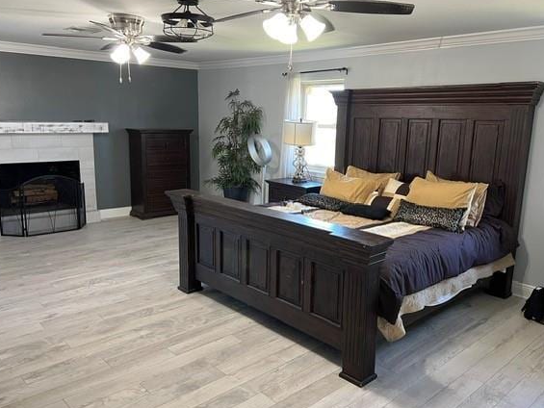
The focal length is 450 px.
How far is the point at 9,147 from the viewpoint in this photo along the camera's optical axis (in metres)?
5.76

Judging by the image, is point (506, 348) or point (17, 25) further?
point (17, 25)

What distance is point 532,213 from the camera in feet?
12.9

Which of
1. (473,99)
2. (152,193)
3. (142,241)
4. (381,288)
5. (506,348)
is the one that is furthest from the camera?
(152,193)

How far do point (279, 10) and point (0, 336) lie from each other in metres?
2.91

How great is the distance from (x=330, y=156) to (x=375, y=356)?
11.1ft

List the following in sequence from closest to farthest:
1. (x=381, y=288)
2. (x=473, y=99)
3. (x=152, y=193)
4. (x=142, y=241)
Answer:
(x=381, y=288)
(x=473, y=99)
(x=142, y=241)
(x=152, y=193)

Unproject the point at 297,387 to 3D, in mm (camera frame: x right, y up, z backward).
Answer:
(149, -1090, -2649)

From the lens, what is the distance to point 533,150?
3855mm

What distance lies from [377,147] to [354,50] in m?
1.18

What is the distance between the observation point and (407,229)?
12.0ft

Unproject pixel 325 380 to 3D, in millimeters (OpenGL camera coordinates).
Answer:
(329, -1079, -2718)

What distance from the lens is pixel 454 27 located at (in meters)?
3.83

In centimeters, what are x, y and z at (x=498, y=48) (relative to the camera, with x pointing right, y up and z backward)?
(204, 140, -400)

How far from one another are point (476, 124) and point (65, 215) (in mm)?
5239

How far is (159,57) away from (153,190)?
198 cm

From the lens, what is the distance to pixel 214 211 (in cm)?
366

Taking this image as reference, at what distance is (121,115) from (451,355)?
5590 mm

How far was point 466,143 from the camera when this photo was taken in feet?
13.7

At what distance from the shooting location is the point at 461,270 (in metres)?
3.35

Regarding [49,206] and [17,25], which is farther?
[49,206]

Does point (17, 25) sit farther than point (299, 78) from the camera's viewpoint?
No

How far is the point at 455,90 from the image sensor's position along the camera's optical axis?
13.7 feet
